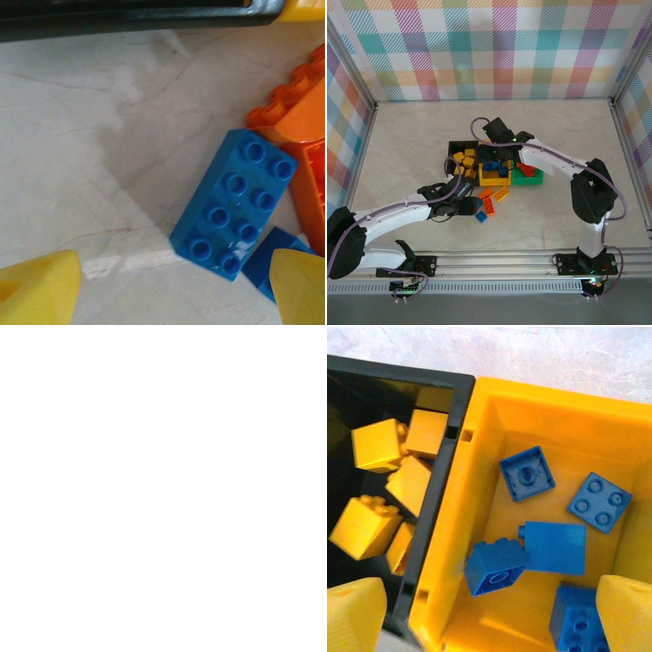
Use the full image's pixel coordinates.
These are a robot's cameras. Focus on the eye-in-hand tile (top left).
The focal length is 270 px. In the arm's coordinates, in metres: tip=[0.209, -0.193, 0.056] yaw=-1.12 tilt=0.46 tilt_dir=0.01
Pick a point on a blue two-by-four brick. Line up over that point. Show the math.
Blue two-by-four brick: at (233, 204)
Going straight down, the gripper lands at: (157, 231)
Error right in the image: about 0.032 m
Error up in the image: about 0.016 m
Image right, in the arm's axes = (cos(yaw), sin(yaw)) = (cos(-1.12), sin(-1.12)) = (0.436, -0.900)
Image up, in the arm's axes = (-sin(yaw), cos(yaw)) = (0.900, 0.436)
Move = error right * image right + error up * image up = 0.032 * (0.436, -0.900) + 0.016 * (0.900, 0.436) = (0.028, -0.022) m
New position = tip + move = (0.209, -0.193) + (0.028, -0.022) = (0.237, -0.215) m
Length of the move = sqrt(0.028^2 + (-0.022)^2) = 0.036 m
Lined up before the move (within 0.02 m)? 0.036 >= 0.02, so no
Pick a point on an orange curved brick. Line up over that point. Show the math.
Orange curved brick: at (322, 84)
Going straight down, the gripper lands at: (157, 231)
Error right in the image: about 0.064 m
Error up in the image: about 0.066 m
Image right, in the arm's axes = (cos(yaw), sin(yaw)) = (cos(-1.12), sin(-1.12)) = (0.436, -0.900)
Image up, in the arm's axes = (-sin(yaw), cos(yaw)) = (0.900, 0.436)
Move = error right * image right + error up * image up = 0.064 * (0.436, -0.900) + 0.066 * (0.900, 0.436) = (0.087, -0.029) m
New position = tip + move = (0.209, -0.193) + (0.087, -0.029) = (0.296, -0.222) m
Length of the move = sqrt(0.087^2 + (-0.029)^2) = 0.092 m
Lined up before the move (within 0.02 m)? 0.092 >= 0.02, so no
